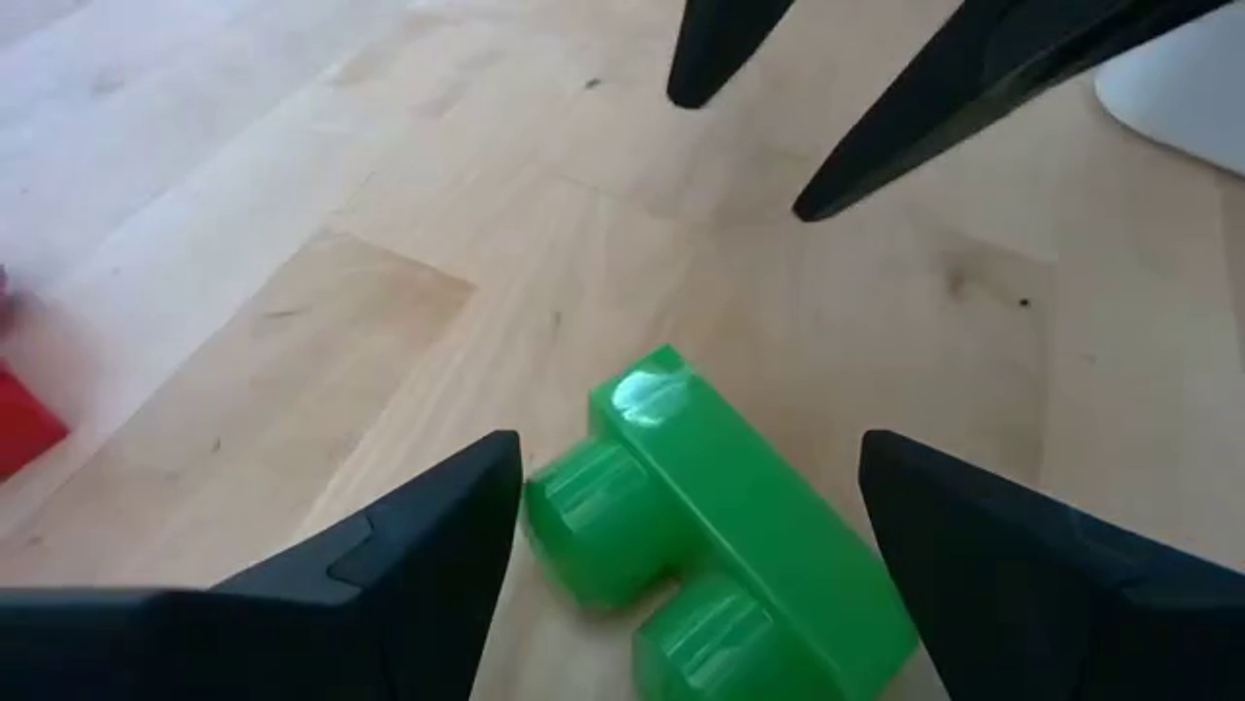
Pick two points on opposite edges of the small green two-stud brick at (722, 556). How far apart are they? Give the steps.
Actual size: about 3.7 cm
Opposite edges: (633, 644), (802, 478)
Apparent size = sqrt((802 - 633)^2 + (644 - 478)^2) = 237 px
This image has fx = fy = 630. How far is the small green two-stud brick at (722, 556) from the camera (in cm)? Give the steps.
Distance from the camera = focal length * actual size / apparent size = 630 * 3.7 / 237 = 9.8 cm
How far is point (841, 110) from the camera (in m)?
0.20
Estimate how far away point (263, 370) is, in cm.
13.8
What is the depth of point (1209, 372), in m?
0.15
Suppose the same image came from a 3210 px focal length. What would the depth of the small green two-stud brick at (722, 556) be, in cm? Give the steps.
Distance from the camera = focal length * actual size / apparent size = 3210 * 3.7 / 237 = 50.1 cm
